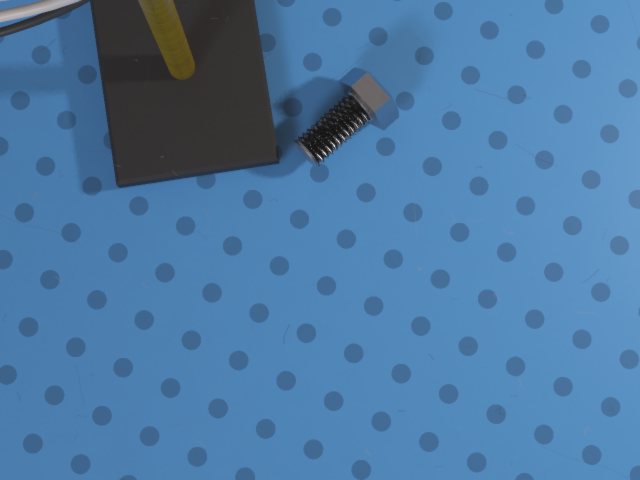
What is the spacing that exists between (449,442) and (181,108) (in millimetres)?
227

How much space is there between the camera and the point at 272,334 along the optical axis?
0.622m

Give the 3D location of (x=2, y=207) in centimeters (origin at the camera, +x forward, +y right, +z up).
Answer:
(62.6, -17.0, 1.7)

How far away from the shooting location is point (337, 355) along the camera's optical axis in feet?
2.040

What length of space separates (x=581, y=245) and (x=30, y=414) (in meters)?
0.308

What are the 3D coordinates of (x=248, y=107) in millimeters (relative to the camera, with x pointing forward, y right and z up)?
(619, -38, 70)

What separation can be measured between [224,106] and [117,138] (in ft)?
0.193

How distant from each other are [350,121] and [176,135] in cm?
9.2

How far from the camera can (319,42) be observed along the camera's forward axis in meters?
0.639

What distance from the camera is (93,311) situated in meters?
0.622

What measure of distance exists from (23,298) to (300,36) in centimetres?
20.6

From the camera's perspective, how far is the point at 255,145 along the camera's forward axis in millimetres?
617

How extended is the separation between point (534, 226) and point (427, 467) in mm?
141

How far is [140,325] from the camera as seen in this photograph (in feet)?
2.038

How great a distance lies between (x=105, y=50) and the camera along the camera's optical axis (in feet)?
2.036

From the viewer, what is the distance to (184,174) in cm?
61.7

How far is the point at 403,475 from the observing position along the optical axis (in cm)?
61.6

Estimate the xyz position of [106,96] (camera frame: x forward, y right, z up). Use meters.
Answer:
(0.618, -0.113, 0.076)
